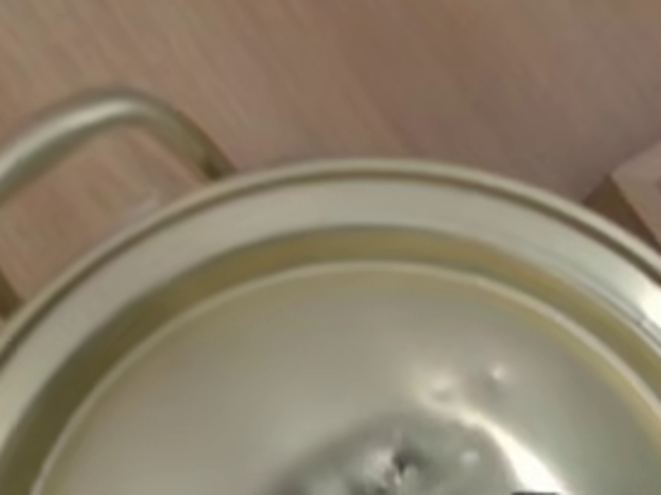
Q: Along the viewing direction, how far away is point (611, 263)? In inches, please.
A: 6.8 in
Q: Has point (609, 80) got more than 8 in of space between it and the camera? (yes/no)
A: yes
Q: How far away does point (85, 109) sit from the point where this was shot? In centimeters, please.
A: 16.8 cm
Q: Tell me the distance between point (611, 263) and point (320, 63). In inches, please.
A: 4.8 in
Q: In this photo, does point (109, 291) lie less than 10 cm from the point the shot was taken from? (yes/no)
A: no
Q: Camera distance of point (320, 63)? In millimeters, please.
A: 269 mm
